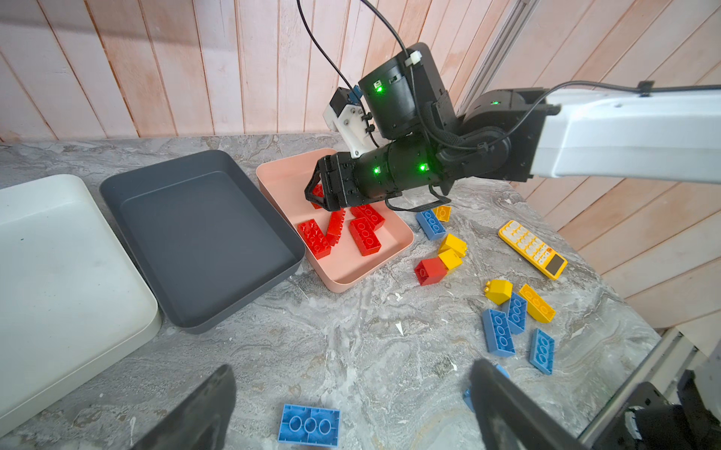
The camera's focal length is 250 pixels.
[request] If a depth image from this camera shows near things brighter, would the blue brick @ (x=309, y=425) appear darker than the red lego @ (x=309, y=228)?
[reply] no
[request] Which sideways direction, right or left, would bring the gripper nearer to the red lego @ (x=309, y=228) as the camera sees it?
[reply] left
